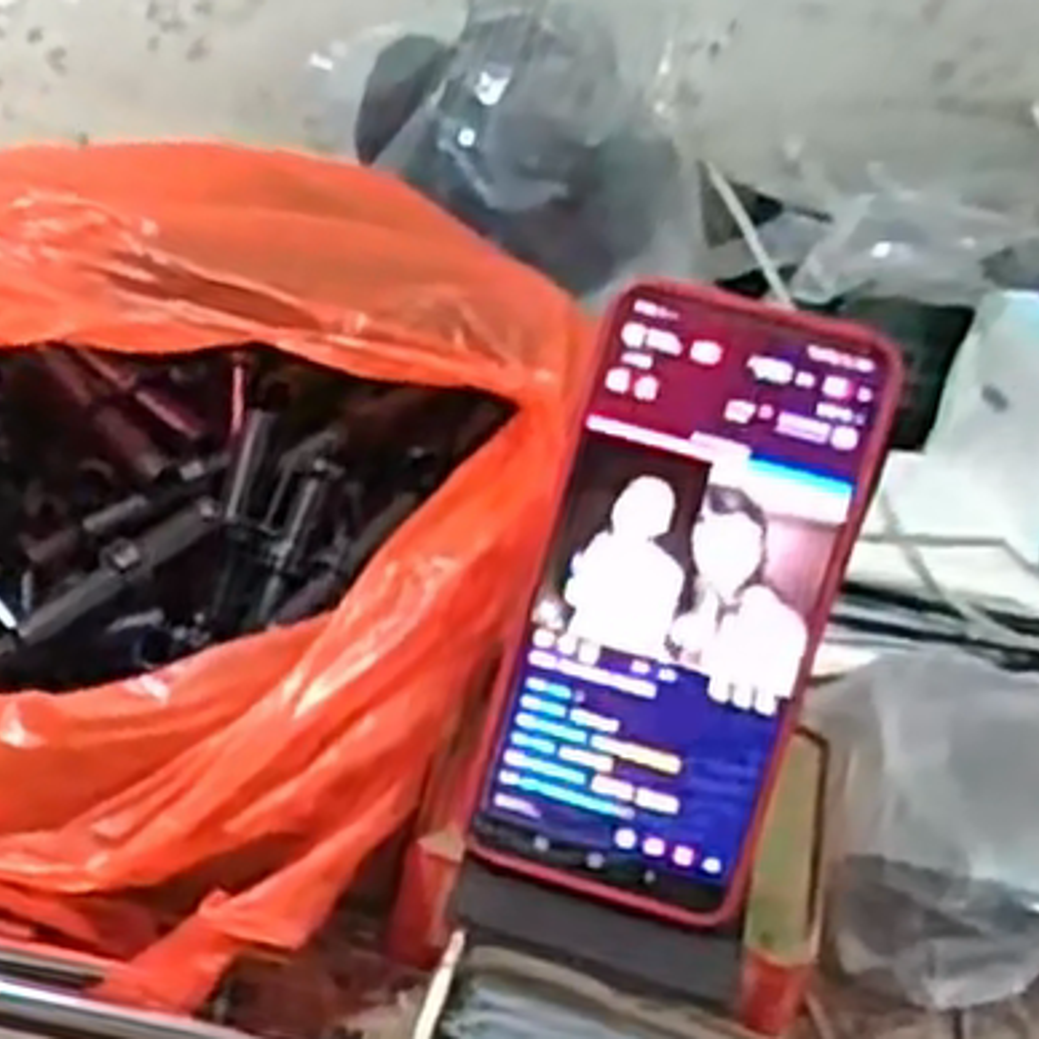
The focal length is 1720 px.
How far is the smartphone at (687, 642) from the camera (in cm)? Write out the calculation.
Edges: (767, 303), (599, 898)
True size parallel to the image plane ≈ 16.5 cm
Apparent size = √((767 − 599)² + (898 − 303)²) = 618 px
Distance from the camera = focal length × true size ÷ apparent size = 1720 × 16.5 ÷ 618 = 45.9 cm
